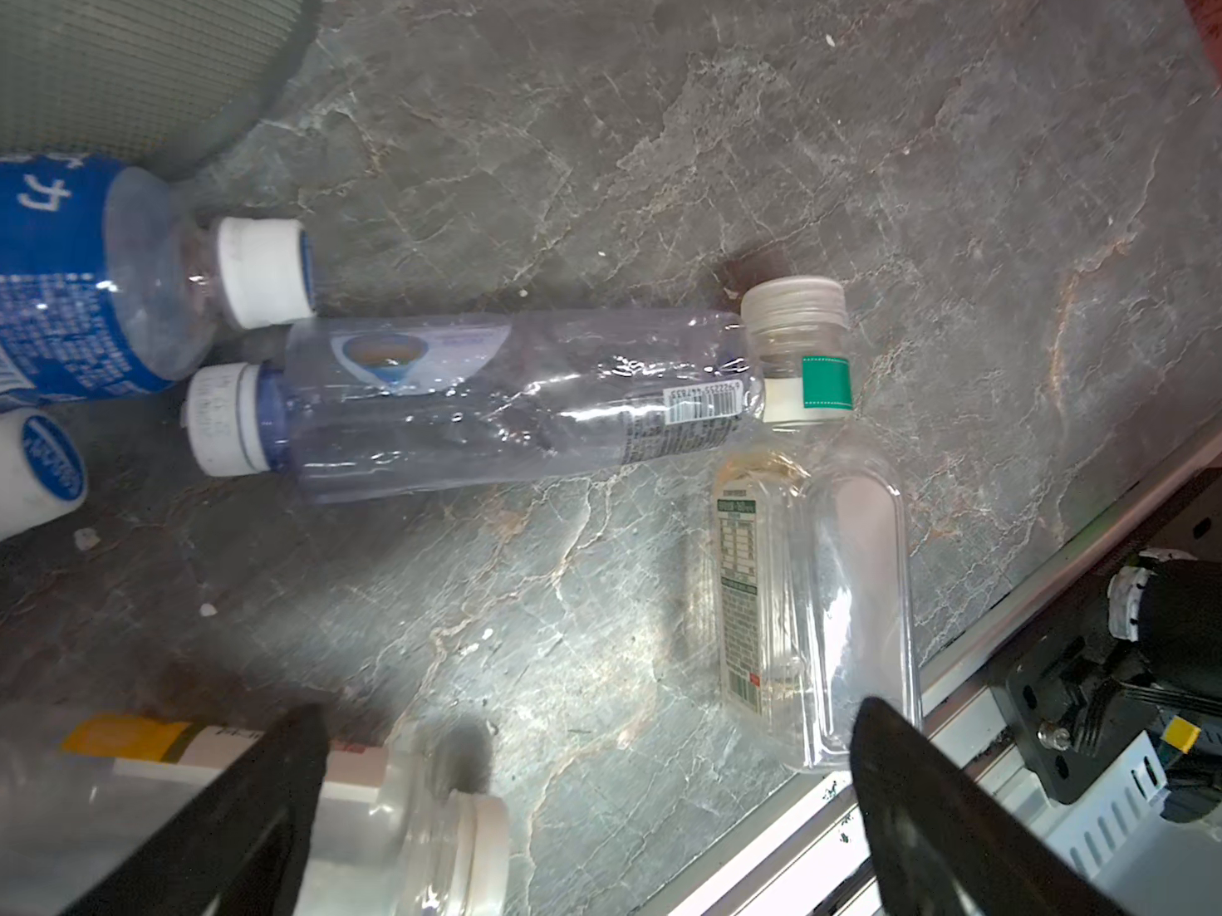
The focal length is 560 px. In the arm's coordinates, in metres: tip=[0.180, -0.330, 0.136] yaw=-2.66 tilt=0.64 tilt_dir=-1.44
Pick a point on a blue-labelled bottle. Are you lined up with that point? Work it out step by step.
Blue-labelled bottle: pixel (13, 281)
Spot straight below the gripper: (500, 598)
Offset right in the picture ≈ -0.125 m
Offset up in the picture ≈ 0.085 m
Picture right, in the arm's axes = (cos(yaw), sin(yaw)) = (cos(-2.66), sin(-2.66)) = (-0.886, -0.463)
Picture up, in the arm's axes = (-sin(yaw), cos(yaw)) = (0.463, -0.886)
Move = offset right × picture right + offset up × picture up = -0.125 × (-0.886, -0.463) + 0.085 × (0.463, -0.886) = (0.150, -0.017) m
Goal = tip + move = (0.180, -0.330) + (0.150, -0.017) = (0.330, -0.347) m
Length of the move = √(0.150² + (-0.017)²) = 0.151 m
Lined up (within 0.02 m)? 0.151 ≥ 0.02, so no
